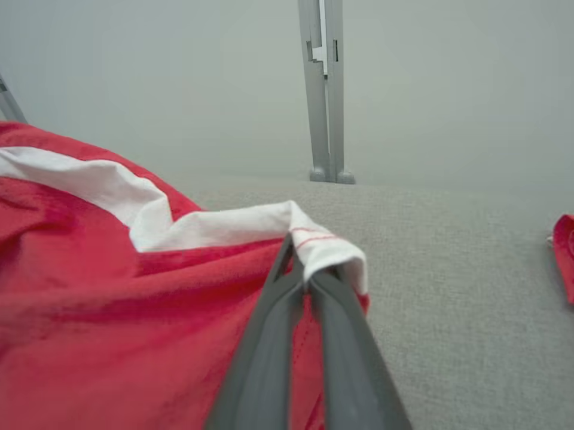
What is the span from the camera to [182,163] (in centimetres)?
85.8

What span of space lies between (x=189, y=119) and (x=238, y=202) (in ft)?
1.662

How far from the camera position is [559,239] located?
0.715ft

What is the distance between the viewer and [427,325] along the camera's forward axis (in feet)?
0.630

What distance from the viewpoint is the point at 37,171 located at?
192 millimetres

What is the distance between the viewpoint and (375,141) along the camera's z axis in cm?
61.1

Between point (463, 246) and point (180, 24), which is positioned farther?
point (180, 24)

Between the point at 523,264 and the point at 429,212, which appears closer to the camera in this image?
the point at 523,264

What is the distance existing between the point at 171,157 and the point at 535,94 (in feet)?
2.753

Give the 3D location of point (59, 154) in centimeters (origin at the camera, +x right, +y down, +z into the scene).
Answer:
(-15.3, -4.0, 19.9)

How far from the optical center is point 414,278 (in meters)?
0.226

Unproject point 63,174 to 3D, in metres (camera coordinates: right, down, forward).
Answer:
(-0.145, -0.027, 0.192)

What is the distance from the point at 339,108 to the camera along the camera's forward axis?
1.971ft

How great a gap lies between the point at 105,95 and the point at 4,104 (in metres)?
0.459

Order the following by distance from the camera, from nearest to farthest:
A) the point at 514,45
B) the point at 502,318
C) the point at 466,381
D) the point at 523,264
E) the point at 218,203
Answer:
the point at 466,381, the point at 502,318, the point at 523,264, the point at 218,203, the point at 514,45

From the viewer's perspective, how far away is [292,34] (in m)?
0.558

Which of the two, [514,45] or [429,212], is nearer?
[429,212]

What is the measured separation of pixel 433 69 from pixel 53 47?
94.0 cm

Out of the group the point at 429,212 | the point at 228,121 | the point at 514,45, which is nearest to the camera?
the point at 429,212

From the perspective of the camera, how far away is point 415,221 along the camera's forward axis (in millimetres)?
288

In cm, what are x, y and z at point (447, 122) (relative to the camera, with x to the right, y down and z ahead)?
(30.0, -17.3, 53.9)

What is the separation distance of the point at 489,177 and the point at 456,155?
80 mm

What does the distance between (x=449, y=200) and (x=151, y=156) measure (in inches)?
32.46
